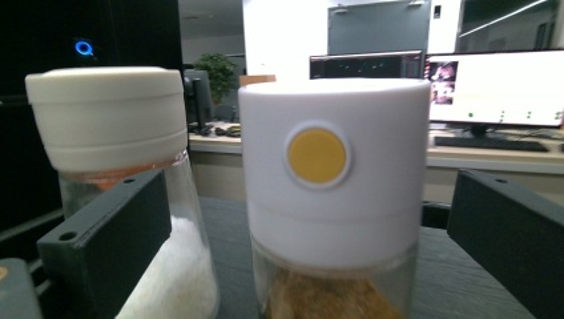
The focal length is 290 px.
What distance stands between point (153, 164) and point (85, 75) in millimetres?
46

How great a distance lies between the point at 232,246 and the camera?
1.642 ft

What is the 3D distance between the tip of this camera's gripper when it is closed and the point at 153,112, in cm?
7.7

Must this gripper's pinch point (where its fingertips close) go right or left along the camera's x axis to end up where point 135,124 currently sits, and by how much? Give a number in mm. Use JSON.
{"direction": "left", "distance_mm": 74}

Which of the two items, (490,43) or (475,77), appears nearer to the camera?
(475,77)

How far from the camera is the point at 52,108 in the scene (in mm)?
119

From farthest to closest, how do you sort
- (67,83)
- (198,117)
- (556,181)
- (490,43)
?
(490,43) → (198,117) → (556,181) → (67,83)

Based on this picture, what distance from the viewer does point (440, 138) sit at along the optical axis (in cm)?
142.7

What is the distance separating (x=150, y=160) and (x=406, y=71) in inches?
62.50

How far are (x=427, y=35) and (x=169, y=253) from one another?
10.525 ft

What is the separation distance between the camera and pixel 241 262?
1.505 feet

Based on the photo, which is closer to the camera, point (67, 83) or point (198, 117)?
point (67, 83)

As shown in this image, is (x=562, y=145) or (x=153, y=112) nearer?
(x=153, y=112)

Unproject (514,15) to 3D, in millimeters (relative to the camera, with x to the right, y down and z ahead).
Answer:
(2119, -1313, 2622)

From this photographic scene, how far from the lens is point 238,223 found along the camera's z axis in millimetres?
575

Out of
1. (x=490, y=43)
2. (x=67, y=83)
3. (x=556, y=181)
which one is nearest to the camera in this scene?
(x=67, y=83)

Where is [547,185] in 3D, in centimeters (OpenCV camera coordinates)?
(103.8, 10.2, 112.2)

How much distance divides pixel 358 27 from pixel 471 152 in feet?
7.192

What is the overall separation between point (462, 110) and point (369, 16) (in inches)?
75.74

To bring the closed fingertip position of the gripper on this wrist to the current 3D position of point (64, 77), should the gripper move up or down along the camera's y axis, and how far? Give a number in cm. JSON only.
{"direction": "up", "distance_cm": 4.0}

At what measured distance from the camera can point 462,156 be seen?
1221mm

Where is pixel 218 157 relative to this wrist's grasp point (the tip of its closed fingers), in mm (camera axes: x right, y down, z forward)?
(-365, -17, 1540)

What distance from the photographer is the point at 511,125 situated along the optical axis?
1.336m

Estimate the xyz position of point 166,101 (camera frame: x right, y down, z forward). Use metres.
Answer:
(-0.055, -0.028, 0.139)

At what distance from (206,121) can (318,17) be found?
2.217 m

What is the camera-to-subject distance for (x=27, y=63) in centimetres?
120.7

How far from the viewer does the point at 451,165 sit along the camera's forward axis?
1.229 m
